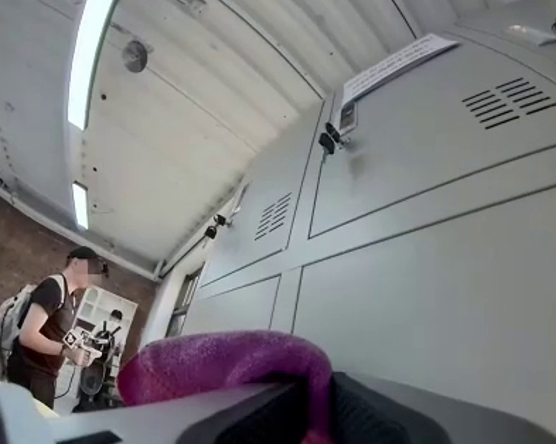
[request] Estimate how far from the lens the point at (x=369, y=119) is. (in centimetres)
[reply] 25.4cm.
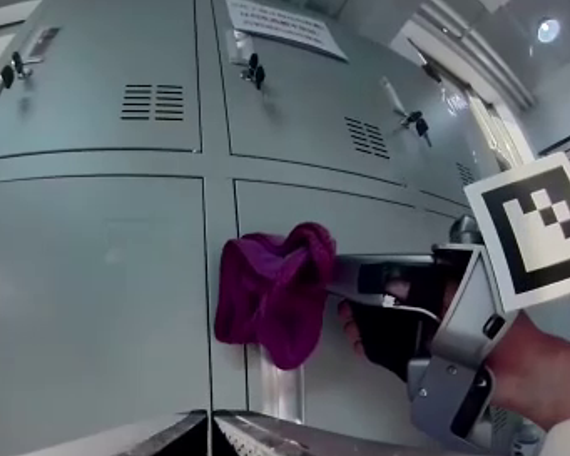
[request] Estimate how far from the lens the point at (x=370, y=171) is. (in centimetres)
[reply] 35.4cm.
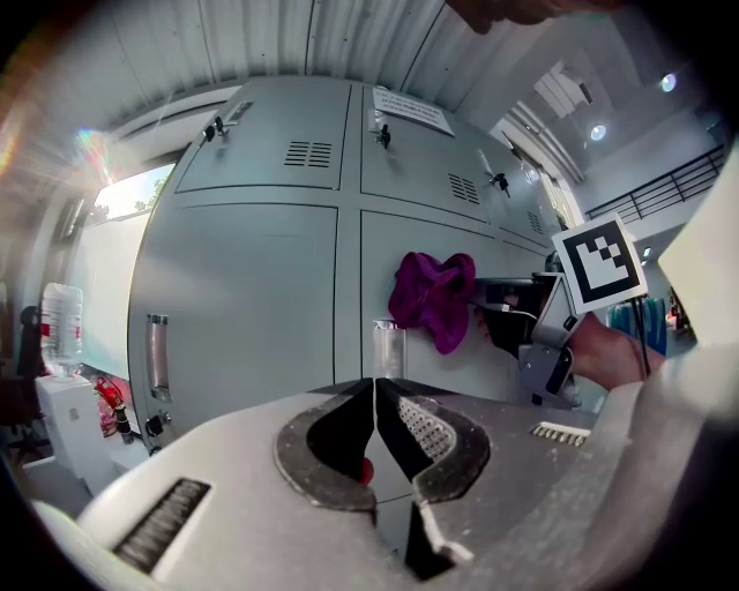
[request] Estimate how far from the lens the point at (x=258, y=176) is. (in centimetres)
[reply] 19.2cm.
